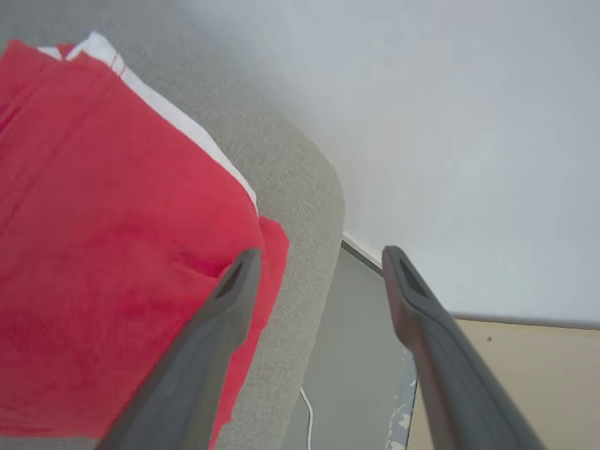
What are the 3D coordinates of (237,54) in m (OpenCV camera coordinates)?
(-0.077, -0.212, 0.407)

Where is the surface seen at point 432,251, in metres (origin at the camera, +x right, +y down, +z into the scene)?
(0.265, 0.052, 0.593)

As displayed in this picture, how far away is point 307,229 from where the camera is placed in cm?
31.8

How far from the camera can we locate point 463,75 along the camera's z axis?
0.329 m

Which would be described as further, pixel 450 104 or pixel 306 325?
pixel 450 104

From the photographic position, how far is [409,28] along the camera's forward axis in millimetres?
314

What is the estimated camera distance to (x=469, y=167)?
0.416 m

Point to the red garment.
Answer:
(88,250)

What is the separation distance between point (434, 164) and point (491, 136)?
0.083 meters

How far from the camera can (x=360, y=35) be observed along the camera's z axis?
337 mm

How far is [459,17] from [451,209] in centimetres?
28.3

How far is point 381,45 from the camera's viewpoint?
13.32 inches

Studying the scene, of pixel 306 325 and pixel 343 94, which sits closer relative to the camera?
pixel 306 325

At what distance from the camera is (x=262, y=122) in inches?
12.23

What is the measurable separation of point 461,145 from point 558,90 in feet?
0.385

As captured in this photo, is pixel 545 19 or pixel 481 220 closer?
pixel 545 19

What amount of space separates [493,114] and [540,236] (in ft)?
0.797

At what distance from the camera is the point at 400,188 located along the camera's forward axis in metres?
0.495
